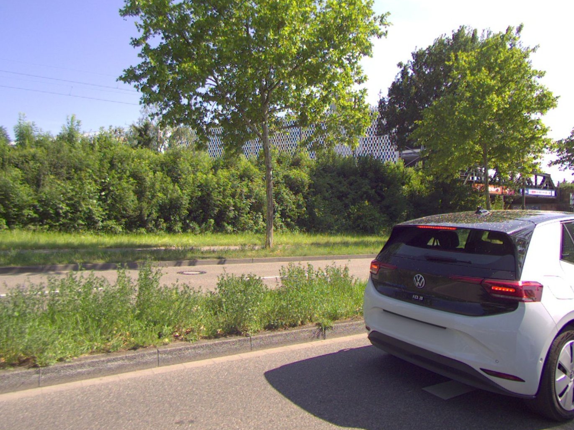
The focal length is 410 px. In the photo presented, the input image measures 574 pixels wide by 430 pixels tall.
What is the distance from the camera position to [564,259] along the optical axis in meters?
3.41

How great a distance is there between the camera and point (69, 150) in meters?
25.4

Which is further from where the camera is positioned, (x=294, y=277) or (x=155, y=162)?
(x=155, y=162)

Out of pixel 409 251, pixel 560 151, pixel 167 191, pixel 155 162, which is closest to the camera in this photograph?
pixel 409 251

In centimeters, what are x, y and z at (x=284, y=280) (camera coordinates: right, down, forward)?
(-4, 93, 613)

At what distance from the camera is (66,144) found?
27.2 meters

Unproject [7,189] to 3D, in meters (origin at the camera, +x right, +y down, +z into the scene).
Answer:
(-14.25, -1.24, 20.41)

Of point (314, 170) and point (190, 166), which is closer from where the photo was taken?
point (190, 166)

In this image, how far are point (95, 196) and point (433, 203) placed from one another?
26723 mm

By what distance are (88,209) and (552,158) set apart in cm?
3731

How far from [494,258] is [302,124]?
14088 millimetres

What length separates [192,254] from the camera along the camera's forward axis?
12.7 meters

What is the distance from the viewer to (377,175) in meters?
39.3

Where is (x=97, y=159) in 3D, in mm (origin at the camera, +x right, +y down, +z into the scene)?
(-11653, -3249, 24825)

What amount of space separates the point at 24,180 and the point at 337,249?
18395 mm

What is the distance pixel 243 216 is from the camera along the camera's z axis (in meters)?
26.7

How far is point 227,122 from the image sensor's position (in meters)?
16.5

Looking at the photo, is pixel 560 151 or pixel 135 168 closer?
pixel 135 168

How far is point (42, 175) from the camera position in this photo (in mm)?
23450

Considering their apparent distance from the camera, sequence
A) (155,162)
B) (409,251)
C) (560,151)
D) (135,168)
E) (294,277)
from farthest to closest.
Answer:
(560,151) → (155,162) → (135,168) → (294,277) → (409,251)

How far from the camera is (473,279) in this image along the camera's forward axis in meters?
3.01

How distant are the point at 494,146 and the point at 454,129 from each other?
3767mm

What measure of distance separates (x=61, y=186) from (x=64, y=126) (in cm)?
887
